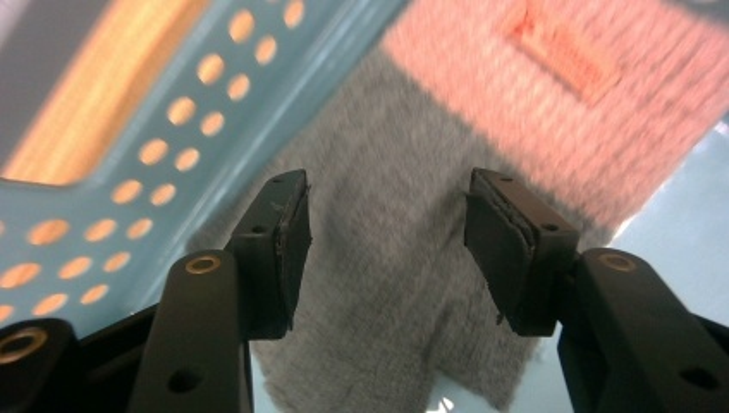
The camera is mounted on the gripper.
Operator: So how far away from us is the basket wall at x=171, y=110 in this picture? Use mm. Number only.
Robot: 107
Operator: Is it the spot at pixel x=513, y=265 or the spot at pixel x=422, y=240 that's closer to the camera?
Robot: spot at pixel x=513, y=265
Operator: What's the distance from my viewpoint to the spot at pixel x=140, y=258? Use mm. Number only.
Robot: 138
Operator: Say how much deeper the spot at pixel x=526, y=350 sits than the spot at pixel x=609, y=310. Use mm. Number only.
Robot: 62
